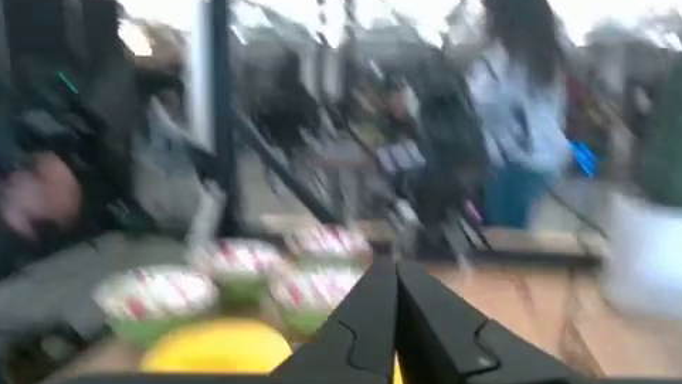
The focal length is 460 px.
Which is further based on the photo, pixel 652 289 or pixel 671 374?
pixel 652 289

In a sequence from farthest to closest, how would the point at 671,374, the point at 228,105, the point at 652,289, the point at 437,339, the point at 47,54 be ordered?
the point at 47,54 > the point at 228,105 > the point at 652,289 > the point at 671,374 > the point at 437,339

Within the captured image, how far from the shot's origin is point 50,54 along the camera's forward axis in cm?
217.1

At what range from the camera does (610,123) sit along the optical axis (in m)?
3.585

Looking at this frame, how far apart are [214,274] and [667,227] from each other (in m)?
0.498

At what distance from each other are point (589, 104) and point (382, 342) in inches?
162.13

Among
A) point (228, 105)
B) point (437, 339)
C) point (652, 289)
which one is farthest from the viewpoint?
point (228, 105)

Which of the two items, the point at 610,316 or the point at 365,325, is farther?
the point at 610,316

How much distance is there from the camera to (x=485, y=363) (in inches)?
2.32

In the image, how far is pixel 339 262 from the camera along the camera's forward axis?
56.6 cm

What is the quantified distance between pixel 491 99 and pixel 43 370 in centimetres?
55.8

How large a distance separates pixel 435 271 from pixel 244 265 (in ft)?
0.860

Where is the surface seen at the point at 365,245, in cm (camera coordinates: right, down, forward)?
(3.2, 7.2, 60.9)

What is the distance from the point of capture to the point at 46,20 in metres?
2.149

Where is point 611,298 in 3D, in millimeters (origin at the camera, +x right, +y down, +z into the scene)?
(321, 126, 532)

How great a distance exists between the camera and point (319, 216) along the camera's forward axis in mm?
731

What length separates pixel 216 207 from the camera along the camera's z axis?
0.692 metres

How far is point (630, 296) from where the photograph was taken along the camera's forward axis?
51.0cm

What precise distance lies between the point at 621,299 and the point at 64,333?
58.7 centimetres

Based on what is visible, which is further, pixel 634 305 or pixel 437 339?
pixel 634 305

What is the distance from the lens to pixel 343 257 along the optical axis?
1.873 feet

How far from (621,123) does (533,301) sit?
3.659 m

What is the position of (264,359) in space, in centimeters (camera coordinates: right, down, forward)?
(-6.5, 14.2, 38.7)
